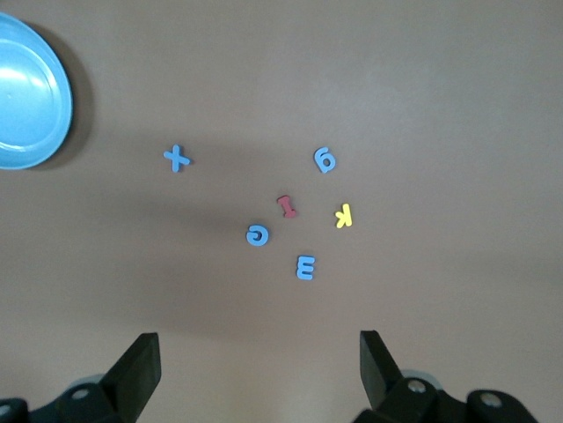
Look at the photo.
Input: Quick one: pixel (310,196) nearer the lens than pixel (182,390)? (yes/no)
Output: yes
